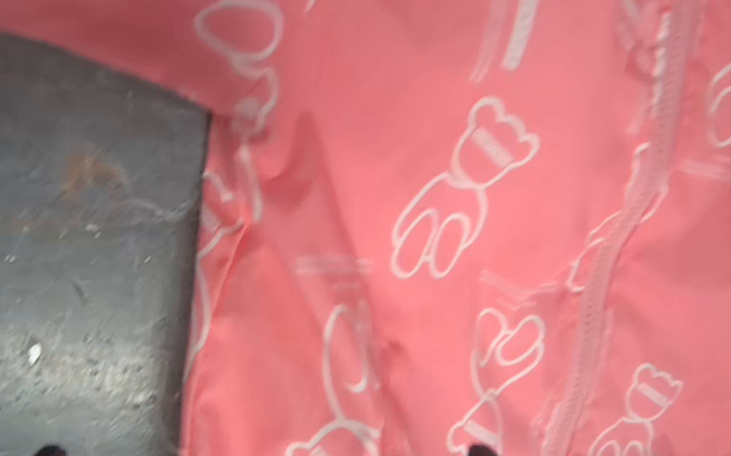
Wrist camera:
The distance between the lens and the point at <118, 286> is 17 cm.
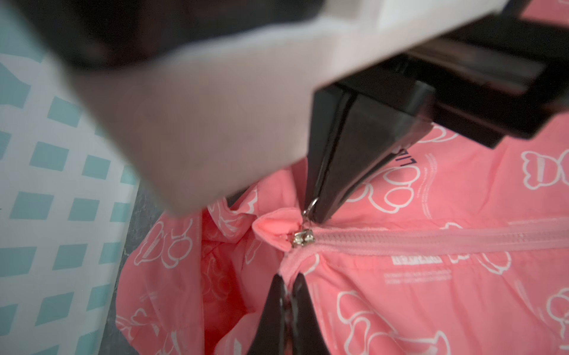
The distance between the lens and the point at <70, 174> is 29 cm.
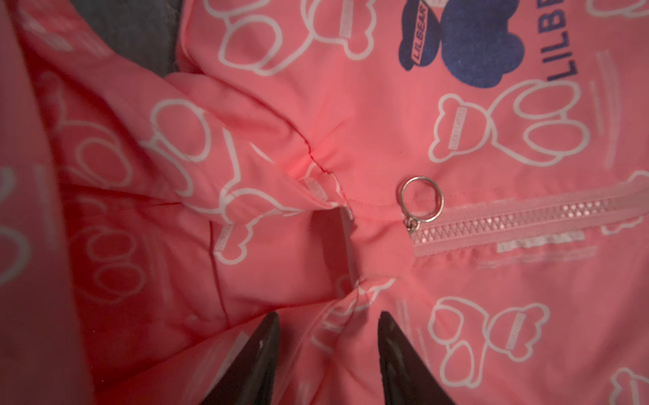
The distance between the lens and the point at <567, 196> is 11 cm.
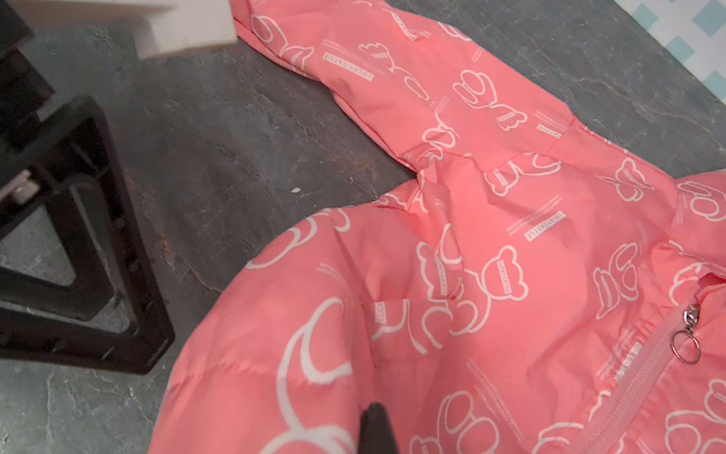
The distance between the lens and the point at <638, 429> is 29 cm.
